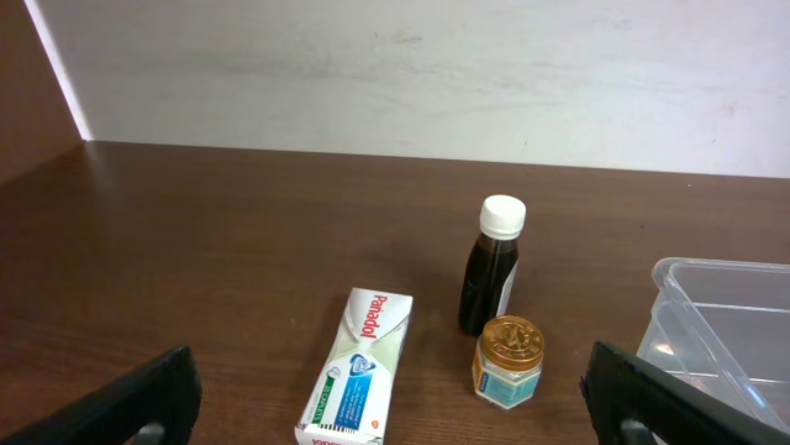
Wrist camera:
Q: Which of the shiny embossed gold lid or the dark bottle at (491, 265) would a wiper moving downward from the image's top border reach sooner?
A: the dark bottle
Q: If a rail moved the gripper sideways until it reached the shiny embossed gold lid, would it carry the gripper left or right in the camera image?
A: right
